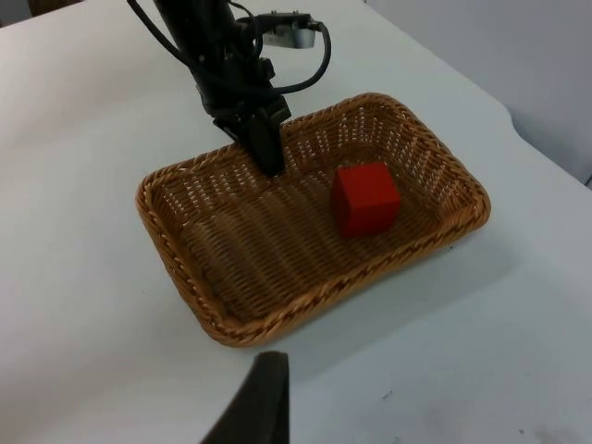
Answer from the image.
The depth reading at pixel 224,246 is 53.4 cm.
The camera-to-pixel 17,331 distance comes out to 48.0 cm.
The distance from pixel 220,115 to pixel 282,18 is 10.5 cm.
